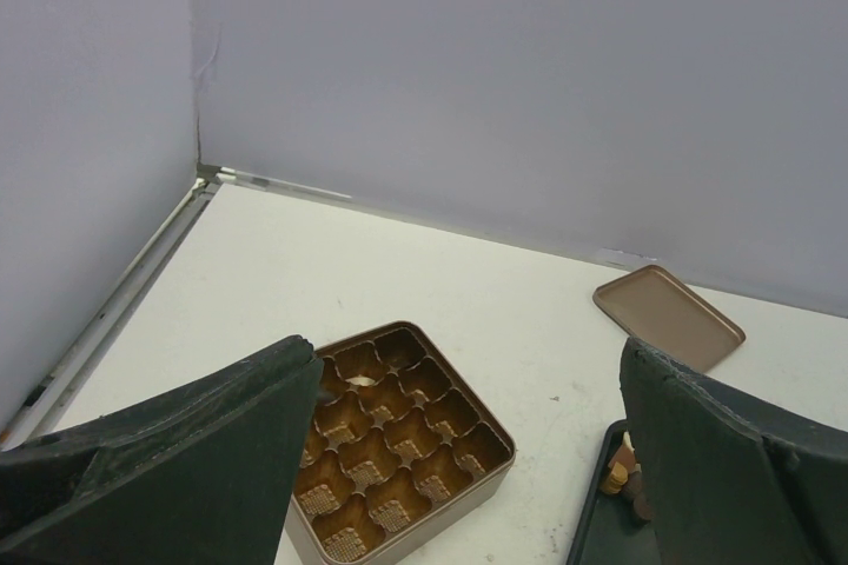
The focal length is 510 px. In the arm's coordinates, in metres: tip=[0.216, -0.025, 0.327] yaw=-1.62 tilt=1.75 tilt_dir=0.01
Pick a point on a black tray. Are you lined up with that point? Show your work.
Black tray: pixel (617, 542)
Where the gripper would land if it went straight down: below the picture
Offset right in the picture ≈ 0.231 m
Offset up in the picture ≈ 0.108 m
Picture right, in the arm's axes = (cos(yaw), sin(yaw)) = (cos(-1.62), sin(-1.62)) = (-0.049, -0.999)
Picture up, in the arm's axes = (-sin(yaw), cos(yaw)) = (0.999, -0.049)
Move = offset right * picture right + offset up * picture up = 0.231 * (-0.049, -0.999) + 0.108 * (0.999, -0.049) = (0.097, -0.236) m
New position = tip + move = (0.216, -0.025) + (0.097, -0.236) = (0.313, -0.261) m
Length of the move = sqrt(0.097^2 + (-0.236)^2) = 0.255 m
Lined up (within 0.02 m)? 0.255 >= 0.02, so no
